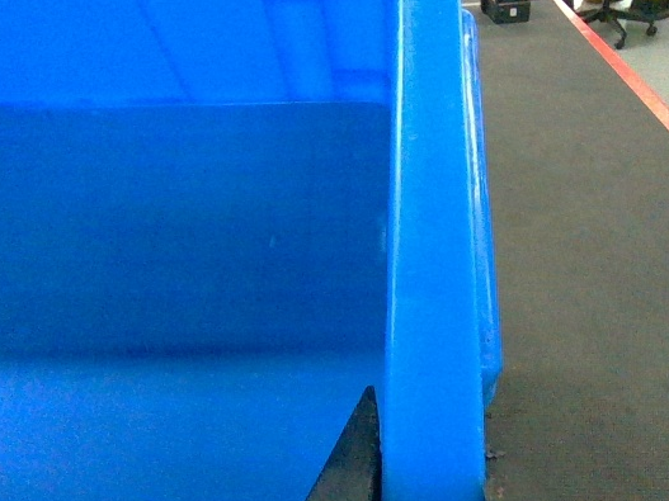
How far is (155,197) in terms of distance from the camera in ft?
1.01

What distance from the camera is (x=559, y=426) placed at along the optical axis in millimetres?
344

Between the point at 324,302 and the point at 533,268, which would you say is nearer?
the point at 324,302

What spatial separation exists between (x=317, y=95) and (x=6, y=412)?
0.23 metres

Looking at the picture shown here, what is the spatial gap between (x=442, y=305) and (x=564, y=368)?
1.157 ft

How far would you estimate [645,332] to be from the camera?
402 millimetres

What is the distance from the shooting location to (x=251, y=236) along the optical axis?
29.1 cm

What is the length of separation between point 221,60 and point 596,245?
0.40 meters

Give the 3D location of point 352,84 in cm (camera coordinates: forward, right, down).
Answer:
(28.5, 1.0, -9.2)

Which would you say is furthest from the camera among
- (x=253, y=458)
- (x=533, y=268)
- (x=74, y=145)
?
(x=533, y=268)

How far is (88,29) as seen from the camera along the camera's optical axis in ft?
0.91

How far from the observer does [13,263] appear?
0.30 meters

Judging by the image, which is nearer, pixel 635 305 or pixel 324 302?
pixel 324 302

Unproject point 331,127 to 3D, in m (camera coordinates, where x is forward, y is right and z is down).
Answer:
(0.297, -0.001, -0.071)

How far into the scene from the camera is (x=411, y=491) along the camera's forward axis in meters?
0.07

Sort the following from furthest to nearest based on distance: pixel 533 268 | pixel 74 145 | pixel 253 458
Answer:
pixel 533 268
pixel 74 145
pixel 253 458

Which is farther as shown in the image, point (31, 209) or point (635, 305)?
point (635, 305)

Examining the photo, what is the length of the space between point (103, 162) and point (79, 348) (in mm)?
113

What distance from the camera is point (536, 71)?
895 millimetres

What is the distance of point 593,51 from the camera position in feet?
3.08

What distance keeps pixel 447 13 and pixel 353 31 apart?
5.99 inches

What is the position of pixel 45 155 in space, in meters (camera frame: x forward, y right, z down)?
(0.322, -0.175, -0.057)

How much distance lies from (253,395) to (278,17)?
18.9cm
